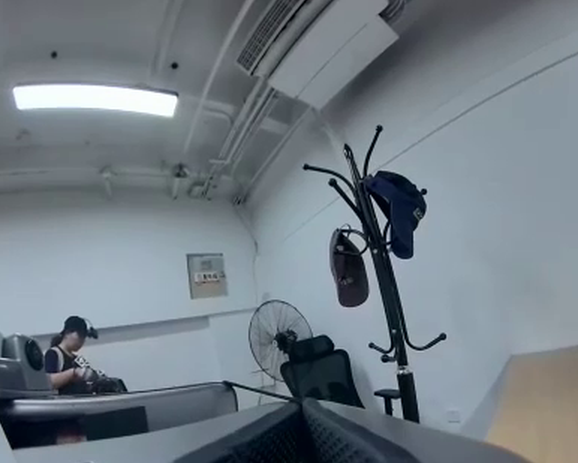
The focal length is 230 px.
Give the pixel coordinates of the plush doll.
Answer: Not visible
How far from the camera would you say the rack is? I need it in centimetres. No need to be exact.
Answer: About 64 centimeters
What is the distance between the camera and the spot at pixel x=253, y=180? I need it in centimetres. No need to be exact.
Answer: About 305 centimeters
